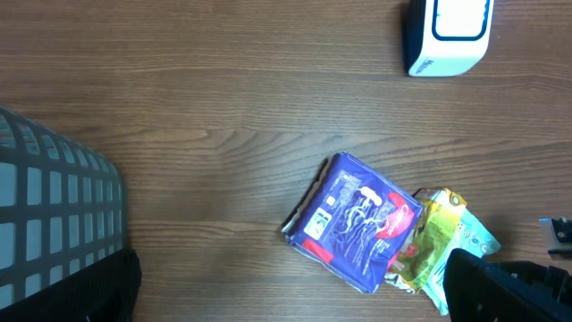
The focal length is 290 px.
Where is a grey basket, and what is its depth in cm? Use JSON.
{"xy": [63, 184], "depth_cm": 23.3}
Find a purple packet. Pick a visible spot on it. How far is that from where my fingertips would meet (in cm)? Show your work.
Where the fingertips would meet: at (285, 264), depth ≈ 9.5 cm
Purple packet: at (349, 228), depth ≈ 34.0 cm
Forward = object depth - fingertip depth = 34.0 - 9.5 = 24.5 cm
Right of the fingertips ≈ 7.2 cm
Down from the fingertips ≈ 4.4 cm
Distance = sqrt(forward^2 + right^2 + down^2) = sqrt(24.5^2 + 7.2^2 + 4.4^2) = 25.9 cm
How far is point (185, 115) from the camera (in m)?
0.402
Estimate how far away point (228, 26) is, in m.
0.422
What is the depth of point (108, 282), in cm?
7.9
